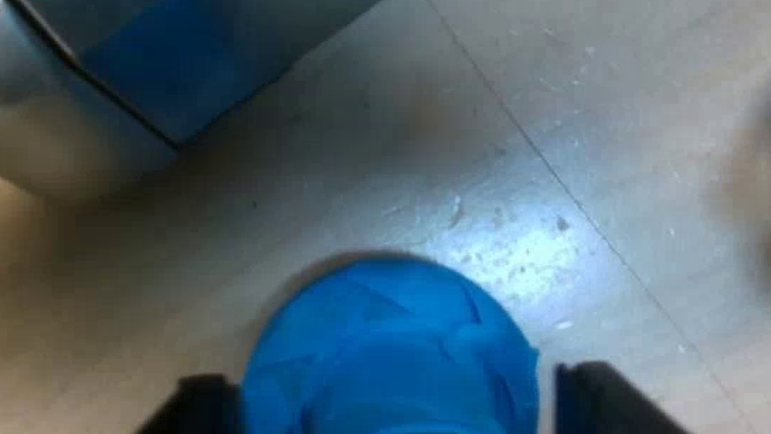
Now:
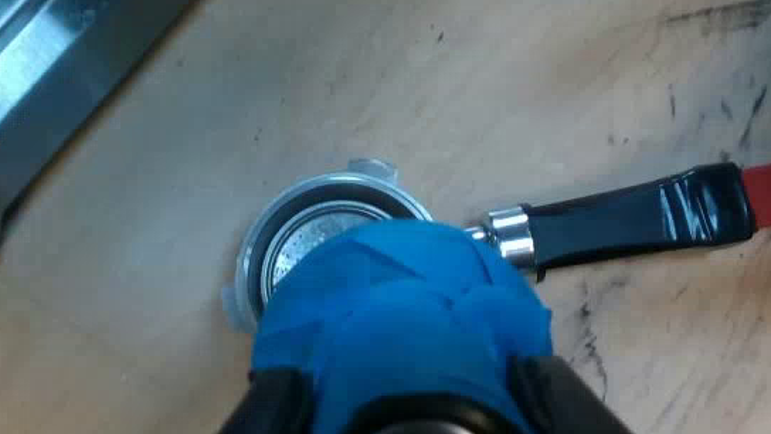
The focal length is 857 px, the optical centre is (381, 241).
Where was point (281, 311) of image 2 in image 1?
moved
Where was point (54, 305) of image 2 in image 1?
[484, 68]
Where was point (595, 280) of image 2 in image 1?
out of view
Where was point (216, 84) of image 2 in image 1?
out of view
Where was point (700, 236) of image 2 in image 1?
out of view
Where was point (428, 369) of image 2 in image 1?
on the gripper
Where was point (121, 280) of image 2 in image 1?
[598, 60]
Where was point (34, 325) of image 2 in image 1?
[445, 91]
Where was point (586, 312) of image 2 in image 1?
out of view
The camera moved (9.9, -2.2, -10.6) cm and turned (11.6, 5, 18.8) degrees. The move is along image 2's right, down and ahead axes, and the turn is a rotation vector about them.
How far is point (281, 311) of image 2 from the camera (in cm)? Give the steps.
Same point in image 1: it moved, so can't triangulate
Depth by eye ≈ 14.0 cm
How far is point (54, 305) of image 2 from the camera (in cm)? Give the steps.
Same point in image 1: (484, 68)
Lens distortion: small
Without the rotation = (484, 68) rotated by (-11.6, -5, -18.8) degrees = (377, 230)
Parallax in x = 377 − 54 = 323 px
Pixels from centre = 377 − 381 = -4 px
Depth = (focal length × move right − pixels from centre × move ahead) / parallax = (857 × 9.9 − (-4) × (-10.6)) / 323 = (8484.3 − 42.4) / 323 = 8441.9 / 323 = 26.1 cm
